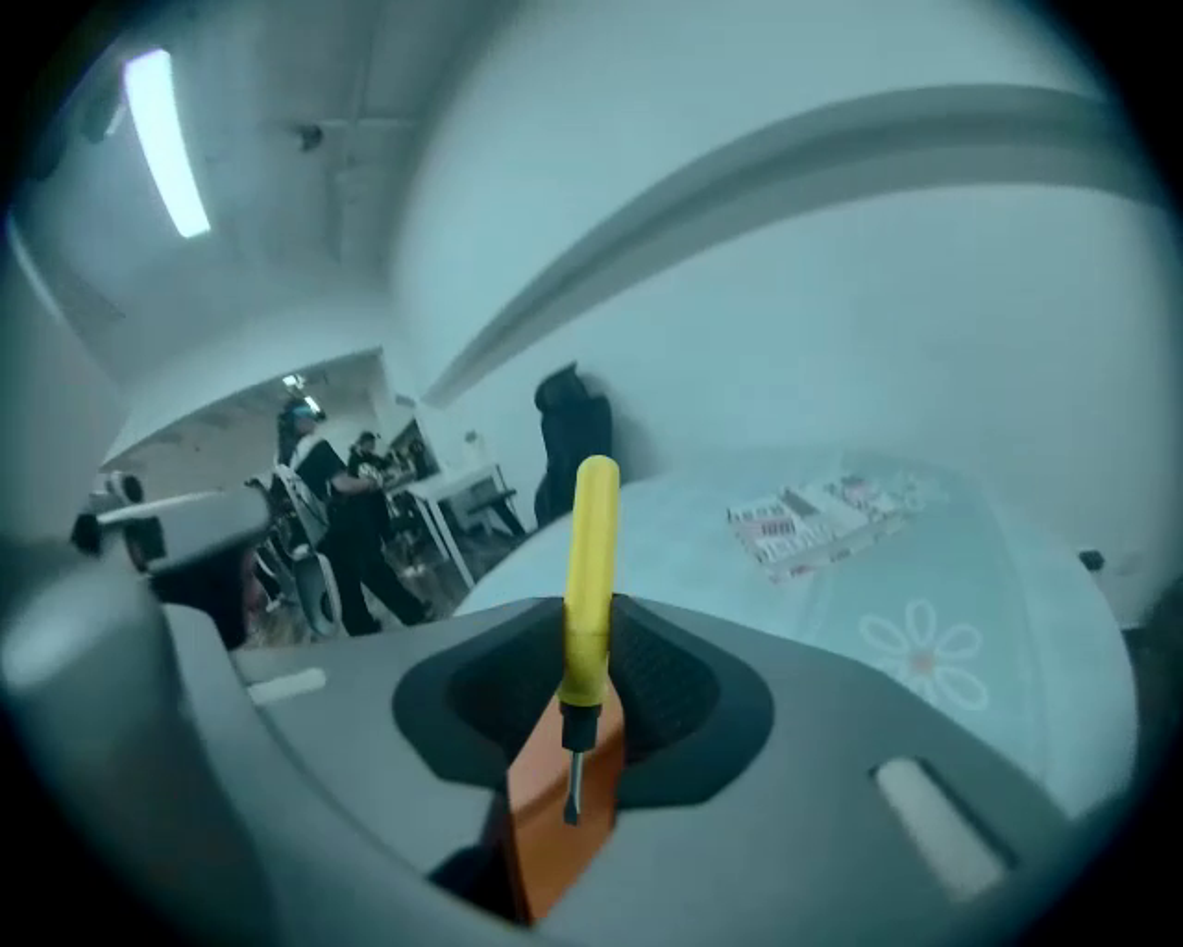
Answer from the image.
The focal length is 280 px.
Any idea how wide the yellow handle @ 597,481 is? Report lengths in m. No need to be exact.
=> 0.02 meters
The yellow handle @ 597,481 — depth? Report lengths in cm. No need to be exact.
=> 11 centimeters
